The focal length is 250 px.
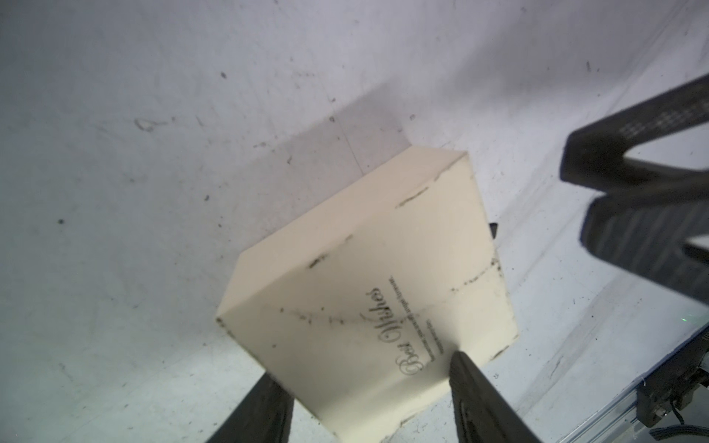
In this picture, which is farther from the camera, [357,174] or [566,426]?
[566,426]

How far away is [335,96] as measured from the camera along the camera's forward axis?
83 mm

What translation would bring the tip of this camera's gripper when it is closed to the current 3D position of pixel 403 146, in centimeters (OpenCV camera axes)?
(1.6, -7.7, 0.0)

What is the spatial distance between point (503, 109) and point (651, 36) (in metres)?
0.09

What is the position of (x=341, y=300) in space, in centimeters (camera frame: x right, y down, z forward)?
(-0.6, 2.0, 6.8)

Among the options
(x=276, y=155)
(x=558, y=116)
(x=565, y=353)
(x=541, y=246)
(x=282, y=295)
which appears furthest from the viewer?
(x=565, y=353)

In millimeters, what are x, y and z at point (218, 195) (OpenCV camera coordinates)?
(-48, -8, 82)

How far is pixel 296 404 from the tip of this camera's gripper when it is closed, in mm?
53

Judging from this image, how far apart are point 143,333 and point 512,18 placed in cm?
17.4

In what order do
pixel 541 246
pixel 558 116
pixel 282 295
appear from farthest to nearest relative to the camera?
pixel 541 246
pixel 558 116
pixel 282 295

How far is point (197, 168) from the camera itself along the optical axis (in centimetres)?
7.8

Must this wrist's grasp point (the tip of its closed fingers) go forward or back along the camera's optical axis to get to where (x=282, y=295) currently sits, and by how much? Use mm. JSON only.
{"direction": "back", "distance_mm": 32}

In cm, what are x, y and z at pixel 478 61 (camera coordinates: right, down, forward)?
(4.4, -5.7, 9.4)

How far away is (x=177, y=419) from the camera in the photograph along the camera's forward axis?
10.5 centimetres

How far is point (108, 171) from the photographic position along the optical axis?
0.236 feet

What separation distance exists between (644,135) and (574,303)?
5.43 inches

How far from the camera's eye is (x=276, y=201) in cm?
8.8

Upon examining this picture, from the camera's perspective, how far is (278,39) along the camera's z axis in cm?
7.4

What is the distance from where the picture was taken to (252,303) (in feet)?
0.20

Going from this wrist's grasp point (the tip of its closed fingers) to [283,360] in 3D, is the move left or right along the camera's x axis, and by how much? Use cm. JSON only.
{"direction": "left", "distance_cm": 2.2}

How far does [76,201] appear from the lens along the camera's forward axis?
72 mm

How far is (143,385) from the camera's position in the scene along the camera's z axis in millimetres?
96

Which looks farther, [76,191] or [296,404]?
[296,404]

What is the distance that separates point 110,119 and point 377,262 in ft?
0.27

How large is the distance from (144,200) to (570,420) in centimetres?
33.6

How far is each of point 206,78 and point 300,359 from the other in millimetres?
80

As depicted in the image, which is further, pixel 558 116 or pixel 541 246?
pixel 541 246
